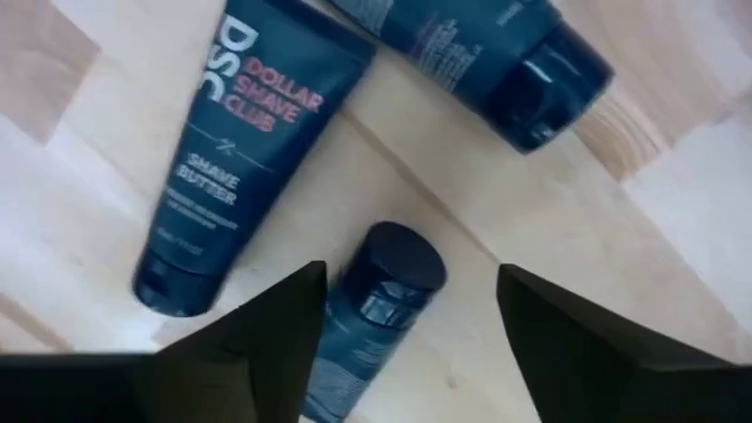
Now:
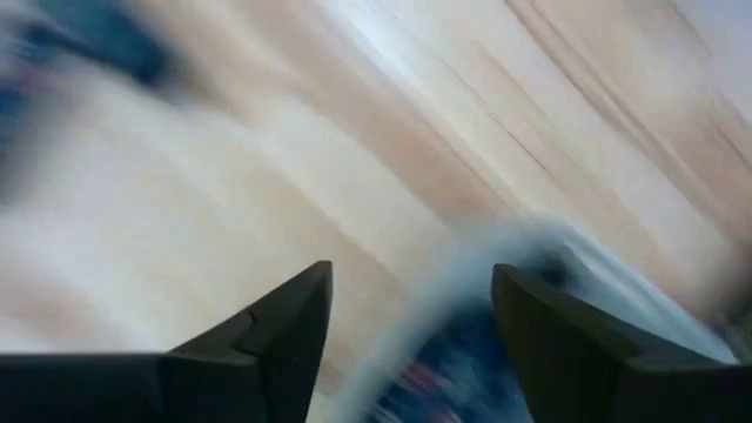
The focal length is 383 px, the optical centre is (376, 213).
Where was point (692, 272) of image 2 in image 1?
out of view
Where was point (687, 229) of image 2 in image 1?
out of view
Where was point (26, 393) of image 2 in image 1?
on the gripper
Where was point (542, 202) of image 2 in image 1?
out of view
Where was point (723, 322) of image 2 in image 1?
out of view
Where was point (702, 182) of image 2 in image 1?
out of view
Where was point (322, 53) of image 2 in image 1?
out of view
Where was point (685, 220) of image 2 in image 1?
out of view
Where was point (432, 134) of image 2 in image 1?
out of view
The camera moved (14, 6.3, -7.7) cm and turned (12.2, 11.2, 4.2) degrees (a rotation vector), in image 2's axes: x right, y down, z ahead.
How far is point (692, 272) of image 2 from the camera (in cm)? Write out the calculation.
Match in image 1: out of view, so can't triangulate
Estimated depth: about 24.7 cm
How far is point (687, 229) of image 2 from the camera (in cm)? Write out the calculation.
Match in image 1: out of view, so can't triangulate
Estimated depth: about 24.2 cm
